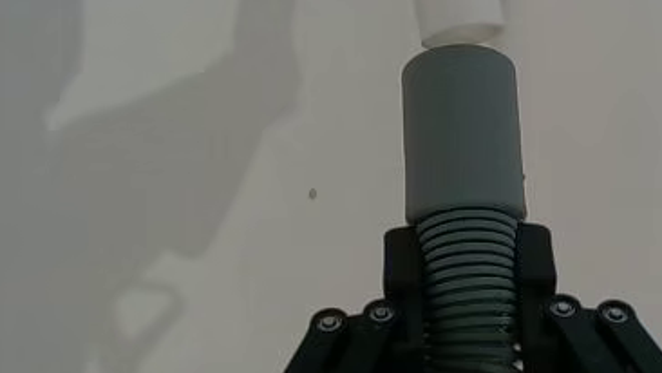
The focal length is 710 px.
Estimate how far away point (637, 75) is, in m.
0.421
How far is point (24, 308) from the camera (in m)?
0.239
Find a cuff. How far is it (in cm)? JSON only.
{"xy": [463, 134], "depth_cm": 17.0}
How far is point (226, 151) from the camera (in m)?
0.290
